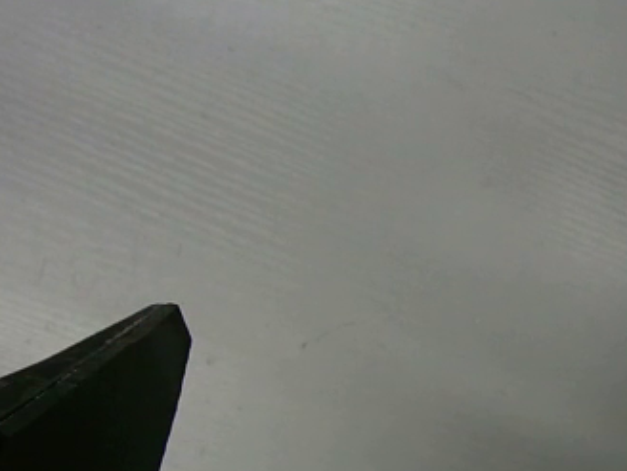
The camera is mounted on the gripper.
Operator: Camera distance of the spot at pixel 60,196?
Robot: The distance between the lens and the spot at pixel 60,196 is 28.9 cm.
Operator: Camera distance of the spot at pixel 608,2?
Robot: The distance between the lens and the spot at pixel 608,2 is 24.9 cm.
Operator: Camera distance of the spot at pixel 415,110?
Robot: The distance between the lens and the spot at pixel 415,110 is 26.5 cm.
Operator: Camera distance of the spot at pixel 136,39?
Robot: The distance between the lens and the spot at pixel 136,39 is 27.6 cm.
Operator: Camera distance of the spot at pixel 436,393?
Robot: The distance between the lens and the spot at pixel 436,393 is 27.9 cm.
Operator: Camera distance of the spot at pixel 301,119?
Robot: The distance between the lens and the spot at pixel 301,119 is 27.2 cm.
